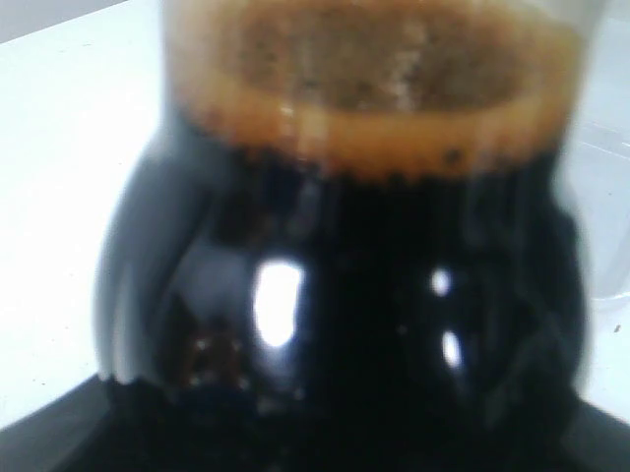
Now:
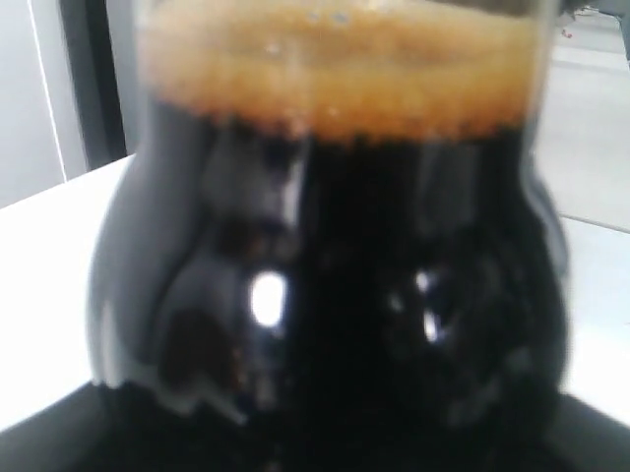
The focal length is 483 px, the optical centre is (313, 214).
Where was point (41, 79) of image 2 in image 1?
out of view
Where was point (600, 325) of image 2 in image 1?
out of view
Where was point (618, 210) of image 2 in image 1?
out of view
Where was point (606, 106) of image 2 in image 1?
out of view
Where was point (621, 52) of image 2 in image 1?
out of view
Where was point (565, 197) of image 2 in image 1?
out of view
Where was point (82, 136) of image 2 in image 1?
out of view
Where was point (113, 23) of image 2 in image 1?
out of view
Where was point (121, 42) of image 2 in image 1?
out of view
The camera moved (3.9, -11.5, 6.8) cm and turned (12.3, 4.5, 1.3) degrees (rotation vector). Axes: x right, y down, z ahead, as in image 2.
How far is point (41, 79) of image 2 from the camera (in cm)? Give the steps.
Same point in image 1: out of view, so can't triangulate
Depth by eye ~ 98.3 cm
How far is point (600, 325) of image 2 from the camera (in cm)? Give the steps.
Same point in image 1: out of view, so can't triangulate
Depth by eye ~ 41.2 cm
